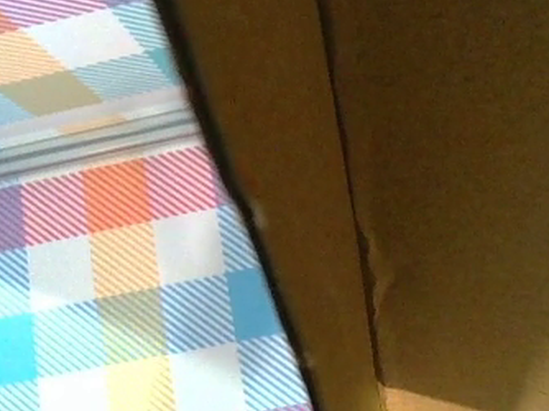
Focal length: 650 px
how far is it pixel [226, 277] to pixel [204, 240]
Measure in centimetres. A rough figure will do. 6 cm
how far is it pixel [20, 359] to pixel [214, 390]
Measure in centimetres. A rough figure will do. 26 cm
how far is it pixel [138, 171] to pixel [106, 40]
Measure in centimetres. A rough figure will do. 24 cm
